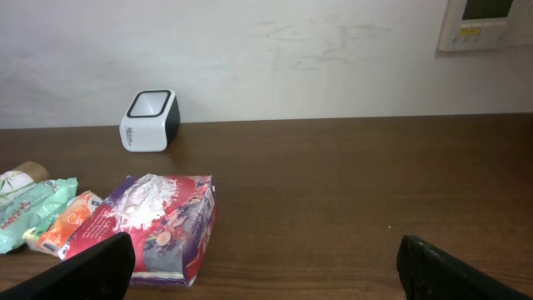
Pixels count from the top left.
The teal pack near (43,199) sits thirty-eight centimetres from the gripper's fingertips.
The gripper's remaining advance to be level with the orange pack near (86,202) is nineteen centimetres.
With respect to the gripper tips, the lateral displacement of the orange pack near (86,202) is twenty-one centimetres to the left.
